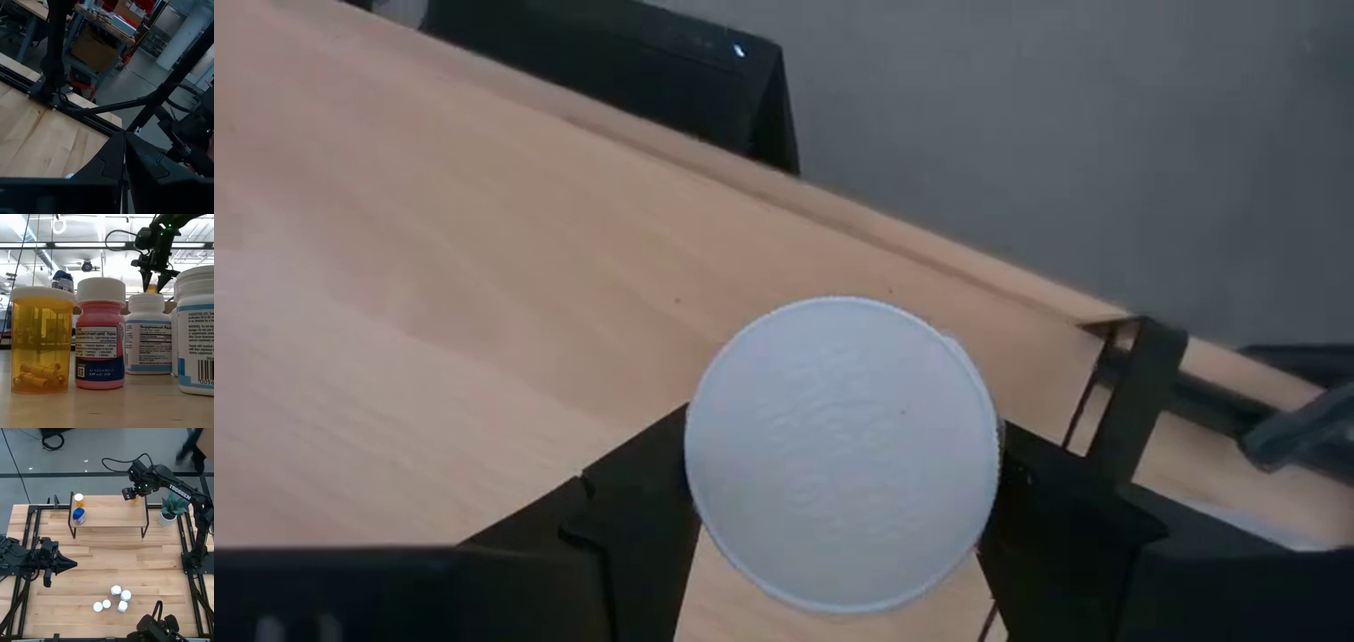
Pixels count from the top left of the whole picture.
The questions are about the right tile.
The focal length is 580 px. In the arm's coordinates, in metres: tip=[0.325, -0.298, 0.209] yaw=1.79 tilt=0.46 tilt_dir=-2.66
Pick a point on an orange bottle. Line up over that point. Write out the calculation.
Orange bottle: at (841, 453)
Where the gripper would land: (837, 424)
Error right in the picture ≈ 0.002 m
Error up in the picture ≈ -0.002 m
Picture right, in the arm's axes = (cos(yaw), sin(yaw)) = (cos(1.79), sin(1.79)) = (-0.217, 0.976)
Picture up, in the arm's axes = (-sin(yaw), cos(yaw)) = (-0.976, -0.217)
Move = error right * picture right + error up * picture up = 0.002 * (-0.217, 0.976) + (-0.002) * (-0.976, -0.217) = (0.002, 0.002) m
Goal = tip + move = (0.325, -0.298) + (0.002, 0.002) = (0.327, -0.296) m
Distance to move = sqrt(0.002^2 + 0.002^2) = 0.003 m
Lined up before the move (within 0.02 m)? 0.003 < 0.02, so yes
